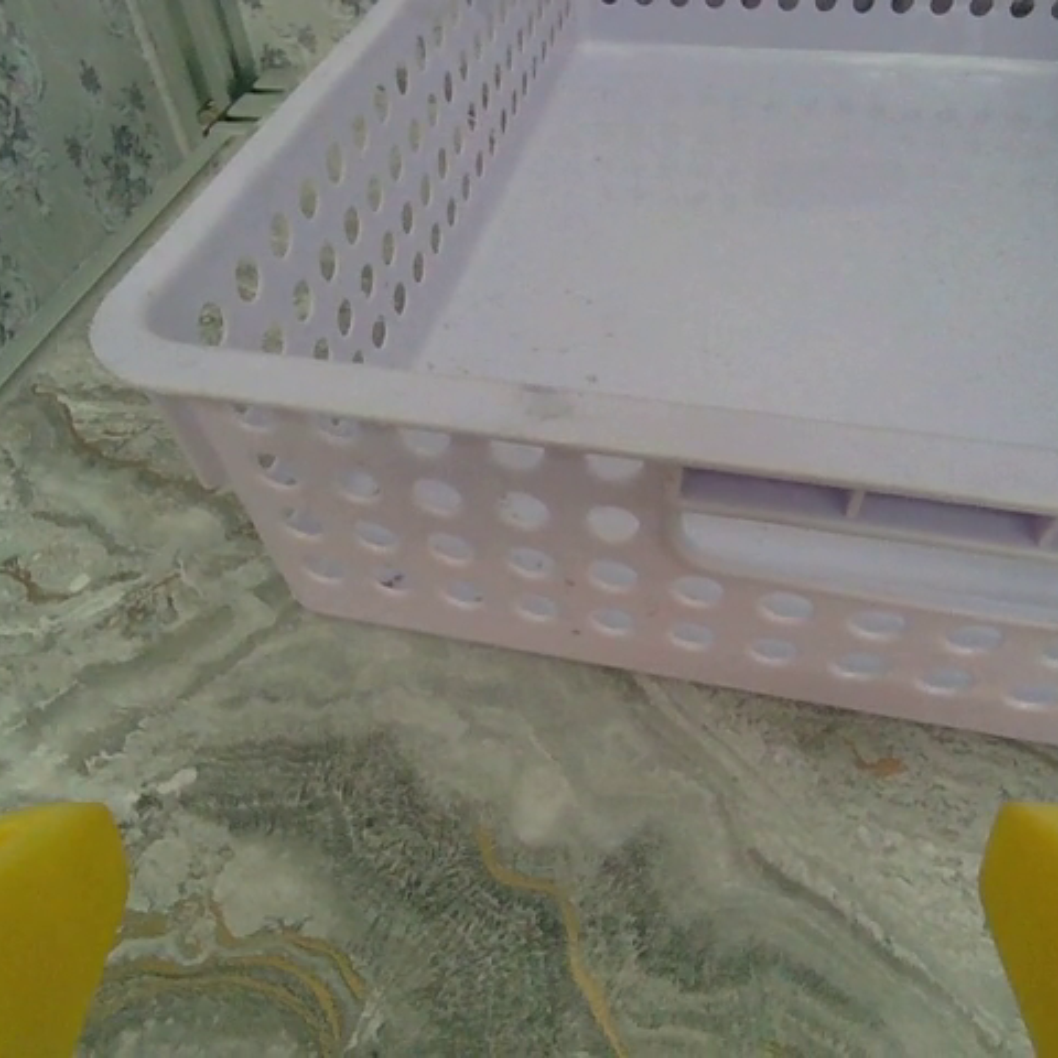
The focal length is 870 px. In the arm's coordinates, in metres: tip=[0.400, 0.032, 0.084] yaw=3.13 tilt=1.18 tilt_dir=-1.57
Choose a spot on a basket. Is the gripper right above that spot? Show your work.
Basket: pixel (770, 347)
Where the gripper would land: (565, 1012)
Offset right in the image ~ 0.060 m
Offset up in the image ~ 0.166 m
Image right, in the arm's axes = (cos(yaw), sin(yaw)) = (cos(3.13), sin(3.13)) = (-1.000, 0.012)
Image up, in the arm's axes = (-sin(yaw), cos(yaw)) = (-0.012, -1.000)
Move = offset right * image right + offset up * image up = 0.060 * (-1.000, 0.012) + 0.166 * (-0.012, -1.000) = (-0.062, -0.165) m
Target = tip + move = (0.400, 0.032) + (-0.062, -0.165) = (0.338, -0.133) m
Length of the move = sqrt((-0.062)**2 + (-0.165)**2) = 0.176 m
Lined up (within 0.02 m)? 0.176 >= 0.02, so no
